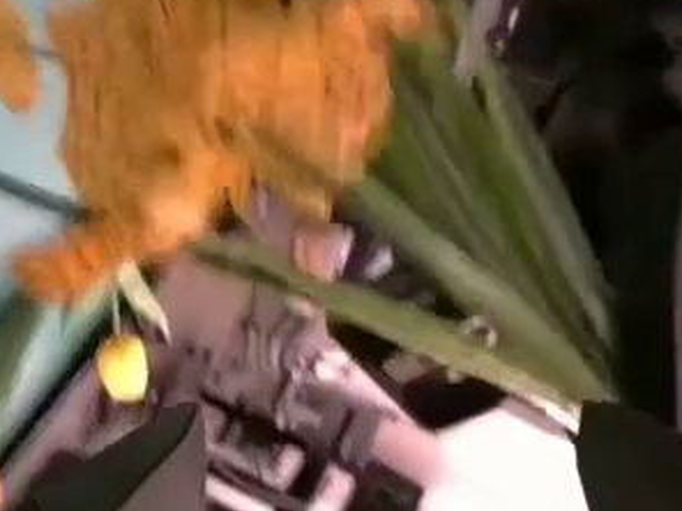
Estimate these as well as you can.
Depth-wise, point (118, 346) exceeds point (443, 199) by 39.4 cm.
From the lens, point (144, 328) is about 58.1 cm away.
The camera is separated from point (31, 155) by 38.7 cm.
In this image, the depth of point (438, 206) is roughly 15.4 cm.
